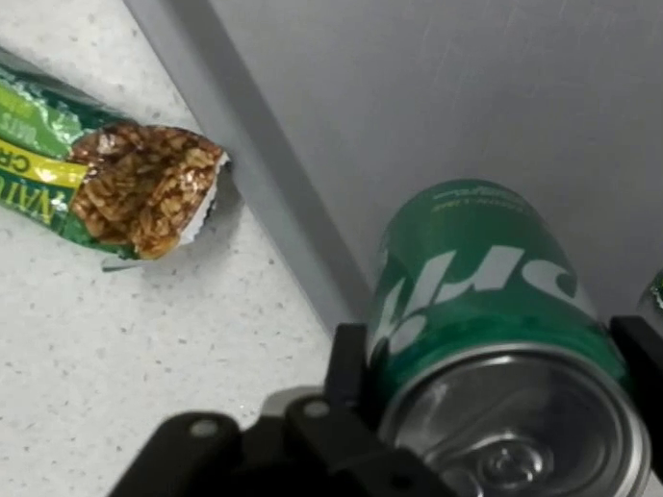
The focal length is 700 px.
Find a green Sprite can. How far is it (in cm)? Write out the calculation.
Location: (496, 361)
Opposite edges: (372, 368), (607, 334)
Span in pixels = sqrt((607 - 372)**2 + (368 - 334)**2) = 237 px
Actual span ~ 4.9 cm
Depth = focal length * actual span / span in pixels = 700 * 4.9 / 237 = 14.5 cm
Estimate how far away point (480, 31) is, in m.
0.227
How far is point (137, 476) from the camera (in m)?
0.103
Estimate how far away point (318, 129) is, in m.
0.235
